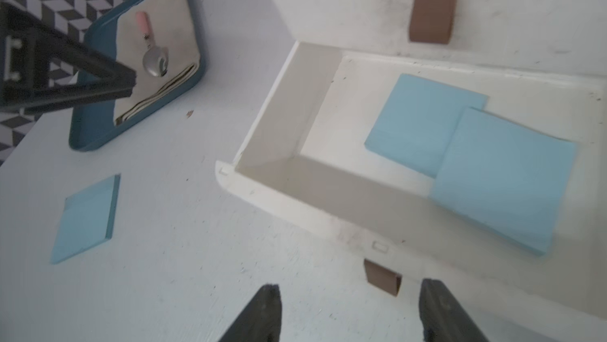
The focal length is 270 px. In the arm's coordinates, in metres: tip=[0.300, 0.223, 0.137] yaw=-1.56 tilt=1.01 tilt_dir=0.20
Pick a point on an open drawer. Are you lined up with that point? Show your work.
Open drawer: at (294, 105)
Spot straight below the gripper: (379, 298)
Error right in the picture ≈ -0.058 m
Error up in the picture ≈ 0.138 m
Picture right, in the arm's axes = (cos(yaw), sin(yaw)) = (cos(-1.56), sin(-1.56)) = (0.011, -1.000)
Picture up, in the arm's axes = (-sin(yaw), cos(yaw)) = (1.000, 0.011)
Move = error right × picture right + error up × picture up = -0.058 × (0.011, -1.000) + 0.138 × (1.000, 0.011) = (0.137, 0.060) m
Goal = tip + move = (0.300, 0.223) + (0.137, 0.060) = (0.437, 0.283) m
Length of the move = √(0.137² + 0.060²) = 0.150 m
Lined up (within 0.02 m)? 0.150 ≥ 0.02, so no
